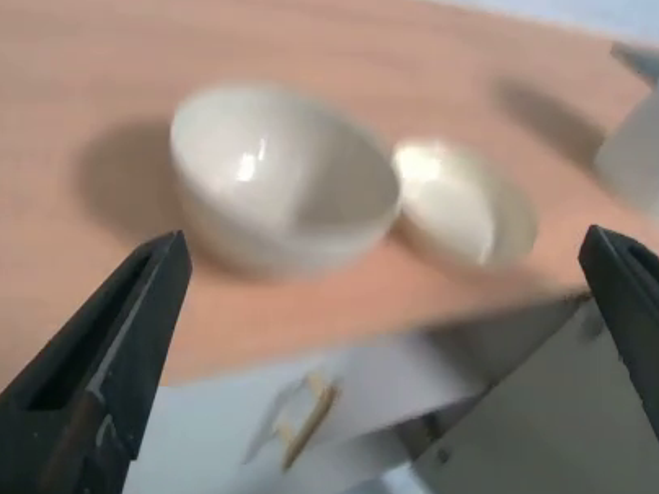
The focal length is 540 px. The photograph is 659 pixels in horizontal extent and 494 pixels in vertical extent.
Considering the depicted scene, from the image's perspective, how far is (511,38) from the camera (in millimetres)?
928

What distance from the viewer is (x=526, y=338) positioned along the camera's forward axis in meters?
0.729

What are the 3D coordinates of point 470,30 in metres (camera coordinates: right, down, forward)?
(0.233, -0.358, 0.878)

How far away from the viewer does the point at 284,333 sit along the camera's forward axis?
297 millimetres

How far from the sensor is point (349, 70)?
590mm

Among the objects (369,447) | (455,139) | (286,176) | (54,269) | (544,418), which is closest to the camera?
(54,269)

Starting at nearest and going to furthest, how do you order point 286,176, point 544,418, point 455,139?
point 286,176
point 455,139
point 544,418

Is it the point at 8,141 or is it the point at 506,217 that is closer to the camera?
the point at 8,141

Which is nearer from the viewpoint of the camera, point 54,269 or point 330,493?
point 54,269

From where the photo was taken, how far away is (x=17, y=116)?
0.351 meters

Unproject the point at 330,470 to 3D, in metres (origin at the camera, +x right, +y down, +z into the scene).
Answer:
(0.002, 0.390, 0.912)

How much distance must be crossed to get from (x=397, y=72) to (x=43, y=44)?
37.7cm

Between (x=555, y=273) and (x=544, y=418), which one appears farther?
(x=544, y=418)

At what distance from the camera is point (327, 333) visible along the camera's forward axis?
1.011ft

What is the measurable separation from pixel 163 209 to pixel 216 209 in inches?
2.69

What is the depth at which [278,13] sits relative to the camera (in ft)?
2.101

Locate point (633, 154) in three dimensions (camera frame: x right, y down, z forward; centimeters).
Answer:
(33.7, -10.3, 57.5)

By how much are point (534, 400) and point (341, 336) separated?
1.725 ft

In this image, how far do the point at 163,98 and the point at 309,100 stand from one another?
132 mm

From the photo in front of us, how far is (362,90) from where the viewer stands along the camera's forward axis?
567mm

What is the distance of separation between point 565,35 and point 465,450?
0.831 m

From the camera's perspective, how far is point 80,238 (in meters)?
0.296

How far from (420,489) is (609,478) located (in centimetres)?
49.2
